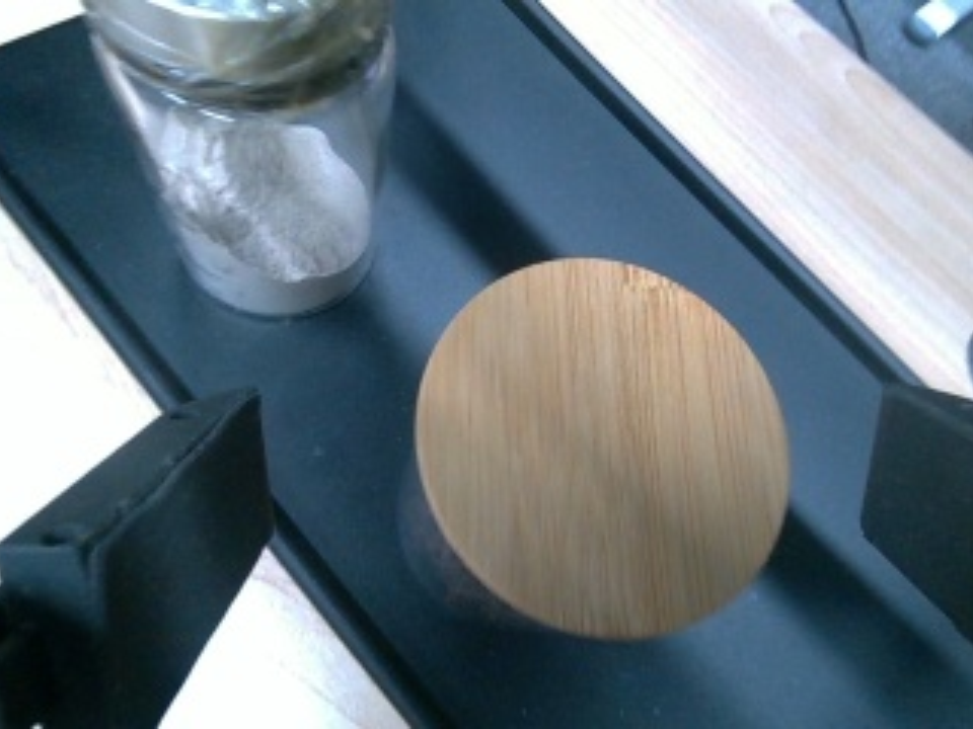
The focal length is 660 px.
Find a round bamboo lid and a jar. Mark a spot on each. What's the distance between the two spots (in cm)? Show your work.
Round bamboo lid: pixel (600, 435), depth: about 11.4 cm
Jar: pixel (247, 80), depth: about 11.4 cm
Difference across the image: about 8.7 cm
Depth difference = 11.4 - 11.4 = 0.0 cm
Straight-line distance = sqrt(difference across the image^2 + depth difference^2) = sqrt(8.7^2 + 0.0^2) = 8.7 cm
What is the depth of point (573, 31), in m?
0.285
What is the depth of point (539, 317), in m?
0.120
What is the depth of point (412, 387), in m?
0.200
